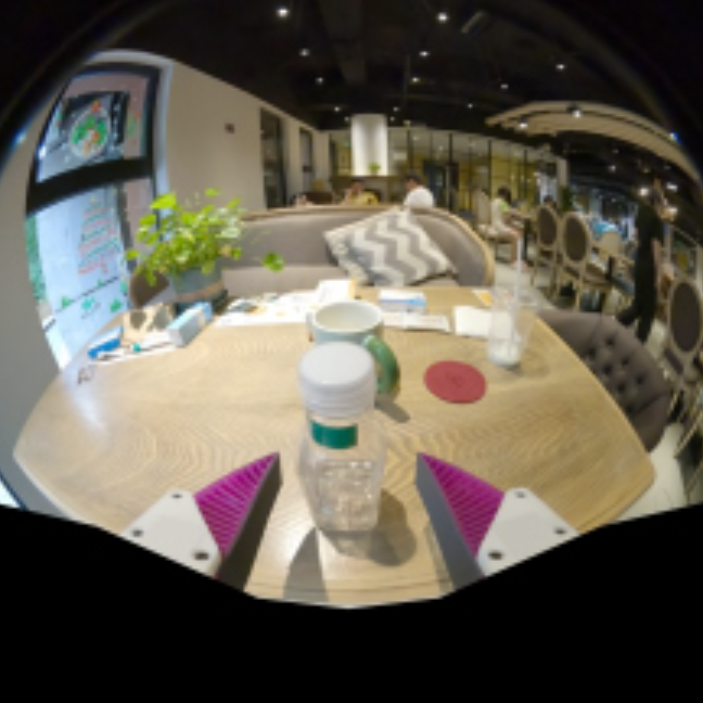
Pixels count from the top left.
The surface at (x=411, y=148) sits 4.9 m from the camera.
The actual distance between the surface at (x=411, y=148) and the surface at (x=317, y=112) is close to 2.2 m.
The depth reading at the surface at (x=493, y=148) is 4.4 m.
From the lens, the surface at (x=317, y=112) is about 4.0 m away.
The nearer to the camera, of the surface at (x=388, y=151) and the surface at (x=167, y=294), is the surface at (x=167, y=294).
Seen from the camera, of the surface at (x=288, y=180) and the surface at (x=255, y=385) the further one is the surface at (x=288, y=180).
